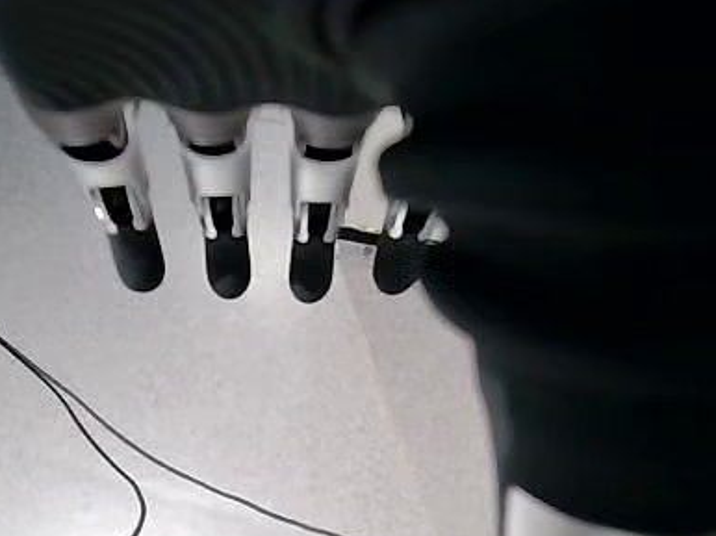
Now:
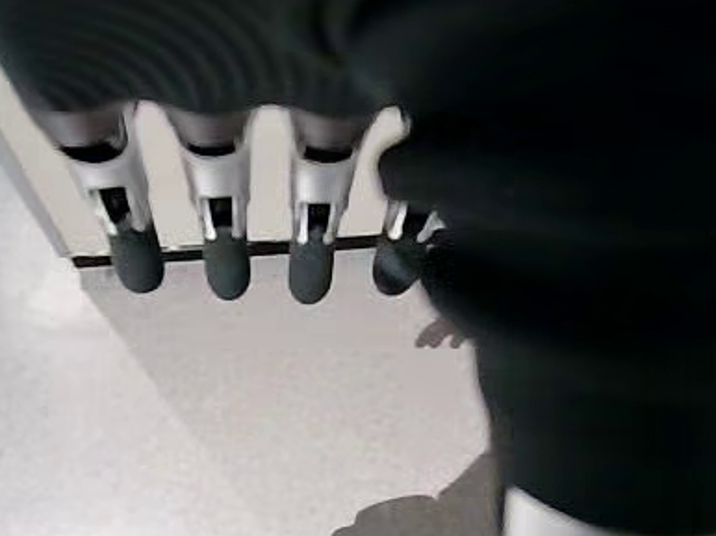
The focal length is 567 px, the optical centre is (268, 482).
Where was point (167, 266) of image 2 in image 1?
hidden
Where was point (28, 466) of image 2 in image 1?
[241, 400]
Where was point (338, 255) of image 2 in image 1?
hidden
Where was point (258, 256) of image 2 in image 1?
hidden
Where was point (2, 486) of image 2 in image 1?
[213, 411]
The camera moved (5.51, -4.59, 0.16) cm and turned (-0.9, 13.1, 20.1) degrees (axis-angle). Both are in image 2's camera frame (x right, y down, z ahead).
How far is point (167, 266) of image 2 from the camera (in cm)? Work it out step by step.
Match in image 1: hidden, so can't triangulate
Estimated depth ~ 69.1 cm
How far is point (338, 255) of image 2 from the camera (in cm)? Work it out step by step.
Match in image 1: hidden, so can't triangulate
Estimated depth ~ 68.9 cm
